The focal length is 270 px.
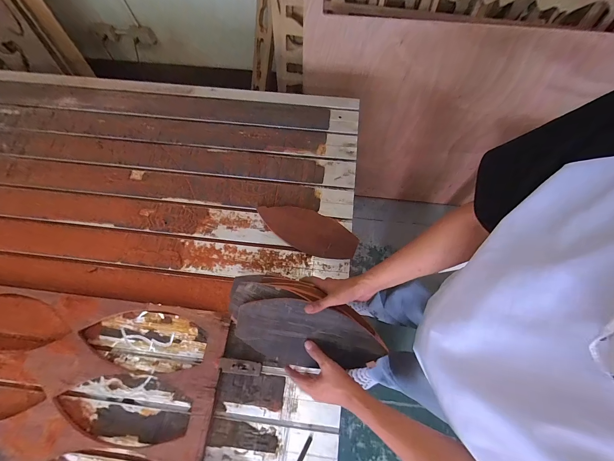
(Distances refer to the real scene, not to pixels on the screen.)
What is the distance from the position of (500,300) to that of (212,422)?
628 millimetres

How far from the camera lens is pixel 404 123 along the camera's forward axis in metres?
1.227

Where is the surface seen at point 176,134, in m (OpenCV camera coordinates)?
(-0.422, -0.307, 0.860)

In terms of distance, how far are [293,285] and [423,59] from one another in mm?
1001

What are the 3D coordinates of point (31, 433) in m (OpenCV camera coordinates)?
(-0.589, 0.433, 0.572)

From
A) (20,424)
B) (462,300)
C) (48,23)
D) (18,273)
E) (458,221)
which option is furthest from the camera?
(48,23)

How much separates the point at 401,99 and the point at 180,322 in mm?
1158

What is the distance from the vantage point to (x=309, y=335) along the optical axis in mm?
524

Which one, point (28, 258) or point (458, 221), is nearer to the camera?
point (458, 221)

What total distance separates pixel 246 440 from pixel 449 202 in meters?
1.518

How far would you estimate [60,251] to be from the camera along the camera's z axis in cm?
72.8

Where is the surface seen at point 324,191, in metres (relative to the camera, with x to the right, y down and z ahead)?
(0.050, -0.117, 0.792)

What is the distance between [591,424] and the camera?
0.650ft

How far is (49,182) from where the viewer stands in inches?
31.36

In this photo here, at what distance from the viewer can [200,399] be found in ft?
1.943

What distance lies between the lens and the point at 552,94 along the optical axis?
3.438 ft

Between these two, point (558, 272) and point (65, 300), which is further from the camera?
point (65, 300)

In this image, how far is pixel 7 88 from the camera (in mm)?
926

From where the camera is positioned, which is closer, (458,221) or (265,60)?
(458,221)

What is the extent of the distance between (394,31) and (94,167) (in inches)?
43.67

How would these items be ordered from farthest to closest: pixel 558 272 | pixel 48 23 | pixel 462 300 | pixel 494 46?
pixel 48 23
pixel 494 46
pixel 462 300
pixel 558 272

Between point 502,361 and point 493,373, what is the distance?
19 millimetres

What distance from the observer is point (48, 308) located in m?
0.669
